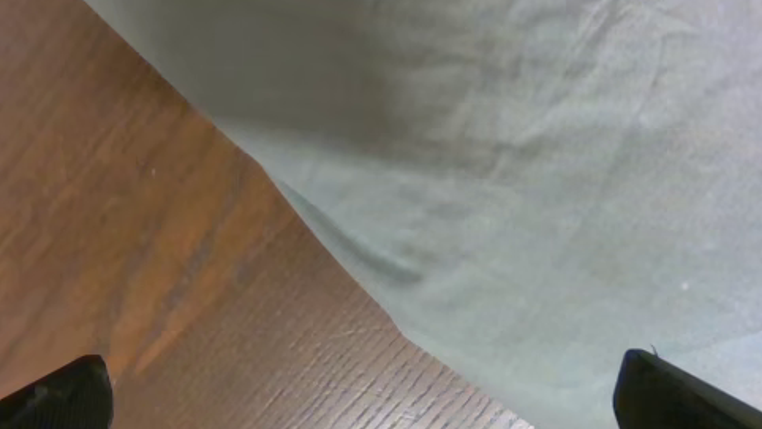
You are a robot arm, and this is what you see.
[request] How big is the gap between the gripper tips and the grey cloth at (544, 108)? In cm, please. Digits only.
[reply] 13.3
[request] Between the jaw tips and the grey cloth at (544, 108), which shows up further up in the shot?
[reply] the grey cloth at (544, 108)
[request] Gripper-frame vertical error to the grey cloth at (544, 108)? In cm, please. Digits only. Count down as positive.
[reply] -2.7
